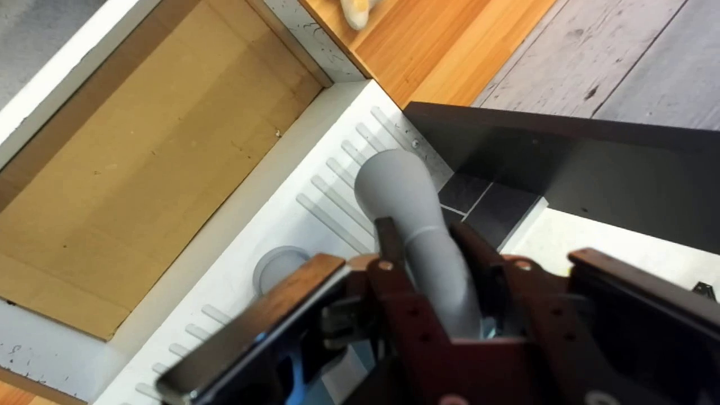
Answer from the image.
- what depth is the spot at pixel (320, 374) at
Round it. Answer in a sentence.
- In this image, the depth of the spot at pixel (320, 374) is roughly 12 centimeters.
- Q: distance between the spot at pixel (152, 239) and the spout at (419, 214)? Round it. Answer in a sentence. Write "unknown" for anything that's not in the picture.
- distance from the spot at pixel (152, 239) to the spout at (419, 214) is roughly 31 centimeters
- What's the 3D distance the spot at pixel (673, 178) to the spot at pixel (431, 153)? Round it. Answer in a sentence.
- The spot at pixel (431, 153) lies at a distance from the spot at pixel (673, 178) of about 20 centimeters.
